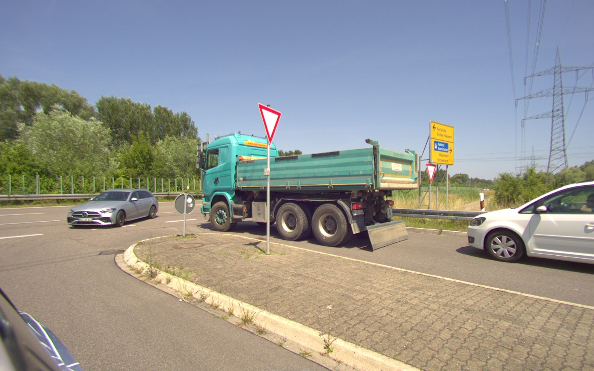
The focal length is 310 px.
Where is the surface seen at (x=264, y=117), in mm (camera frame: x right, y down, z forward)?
(-550, -1281, 6033)

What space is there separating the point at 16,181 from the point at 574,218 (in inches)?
1104

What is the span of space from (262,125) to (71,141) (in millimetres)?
24737

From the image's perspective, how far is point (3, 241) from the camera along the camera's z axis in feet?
29.8

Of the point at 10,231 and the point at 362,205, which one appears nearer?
the point at 362,205

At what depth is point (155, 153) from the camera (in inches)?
1290

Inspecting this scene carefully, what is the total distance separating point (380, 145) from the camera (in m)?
6.93

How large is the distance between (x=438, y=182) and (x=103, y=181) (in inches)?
971

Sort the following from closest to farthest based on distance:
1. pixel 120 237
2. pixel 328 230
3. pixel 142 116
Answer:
pixel 328 230 < pixel 120 237 < pixel 142 116

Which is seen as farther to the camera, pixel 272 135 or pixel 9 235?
pixel 9 235

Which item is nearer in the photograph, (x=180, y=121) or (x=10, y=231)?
(x=10, y=231)

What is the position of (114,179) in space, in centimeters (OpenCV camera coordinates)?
(-1549, -45, 2680)

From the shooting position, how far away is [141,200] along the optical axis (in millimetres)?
13821

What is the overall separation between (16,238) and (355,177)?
10.5m

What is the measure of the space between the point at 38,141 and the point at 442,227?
91.7ft

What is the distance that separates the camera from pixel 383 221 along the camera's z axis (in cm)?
892

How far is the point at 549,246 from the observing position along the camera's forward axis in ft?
18.4

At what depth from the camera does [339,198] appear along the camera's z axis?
27.3 ft

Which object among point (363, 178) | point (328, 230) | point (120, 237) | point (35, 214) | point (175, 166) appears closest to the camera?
point (363, 178)

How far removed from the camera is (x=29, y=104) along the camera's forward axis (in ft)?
166

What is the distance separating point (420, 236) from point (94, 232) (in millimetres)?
11061

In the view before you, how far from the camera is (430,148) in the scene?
12083mm

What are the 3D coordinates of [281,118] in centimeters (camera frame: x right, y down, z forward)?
(-24, -134, 647)
